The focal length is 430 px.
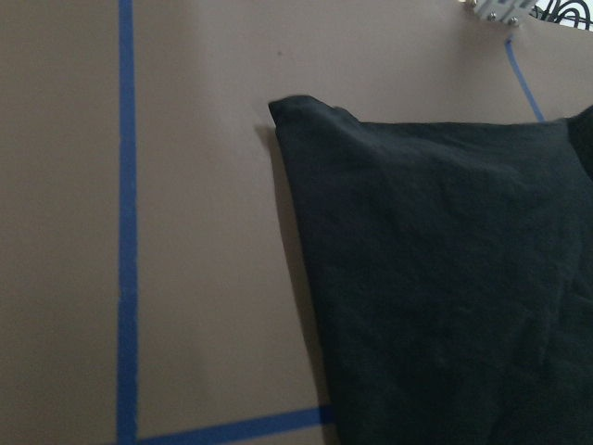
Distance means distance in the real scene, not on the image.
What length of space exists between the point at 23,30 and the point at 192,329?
23.7 cm

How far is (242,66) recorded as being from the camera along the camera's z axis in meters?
0.34

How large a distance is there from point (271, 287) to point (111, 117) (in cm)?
15.4

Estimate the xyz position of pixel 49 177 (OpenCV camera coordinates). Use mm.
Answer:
(-146, -28, 253)

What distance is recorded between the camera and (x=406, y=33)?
1.410 feet

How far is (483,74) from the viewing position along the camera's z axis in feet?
1.45

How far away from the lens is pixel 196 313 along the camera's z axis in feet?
0.80

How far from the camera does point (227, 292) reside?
25.6cm

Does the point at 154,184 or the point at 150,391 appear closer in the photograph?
the point at 150,391

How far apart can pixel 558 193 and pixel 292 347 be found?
0.29 m

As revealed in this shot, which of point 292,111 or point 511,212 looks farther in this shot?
point 511,212

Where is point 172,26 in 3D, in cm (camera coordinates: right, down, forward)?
(-9.7, -15.5, 33.7)

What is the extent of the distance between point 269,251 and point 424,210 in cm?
12.7

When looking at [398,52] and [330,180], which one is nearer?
[330,180]

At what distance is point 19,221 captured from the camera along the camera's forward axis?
0.24 metres

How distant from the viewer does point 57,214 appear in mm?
245

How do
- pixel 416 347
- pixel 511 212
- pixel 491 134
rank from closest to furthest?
1. pixel 416 347
2. pixel 511 212
3. pixel 491 134

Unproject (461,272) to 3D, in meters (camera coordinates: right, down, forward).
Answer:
(0.116, 0.033, 0.305)

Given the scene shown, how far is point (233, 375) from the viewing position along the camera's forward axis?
23.6 cm

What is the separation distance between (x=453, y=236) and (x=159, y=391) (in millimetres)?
222

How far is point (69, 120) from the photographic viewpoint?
274 mm

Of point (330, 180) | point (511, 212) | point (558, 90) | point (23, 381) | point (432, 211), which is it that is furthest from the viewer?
point (558, 90)

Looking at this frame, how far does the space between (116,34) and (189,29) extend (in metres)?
0.06
